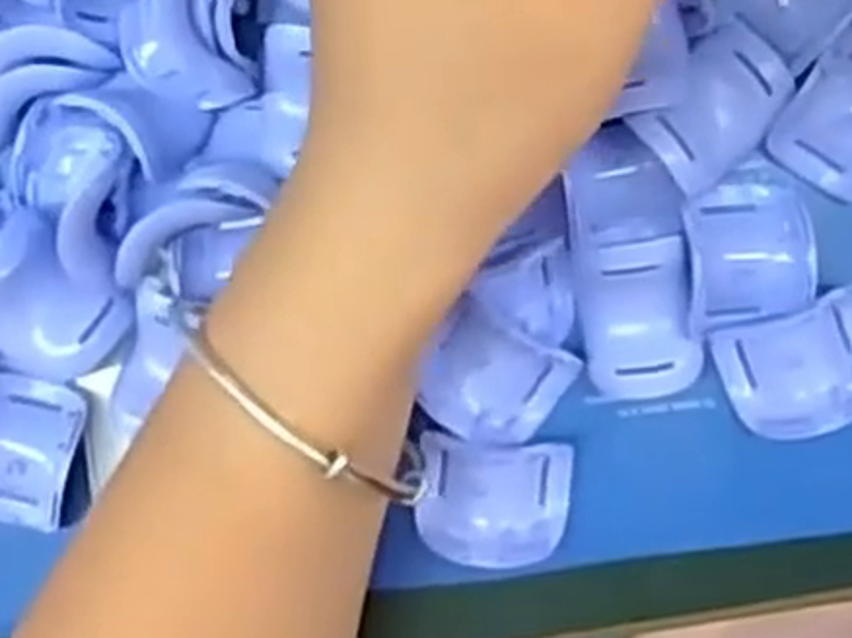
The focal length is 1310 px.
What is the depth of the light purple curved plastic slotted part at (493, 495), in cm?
32.3
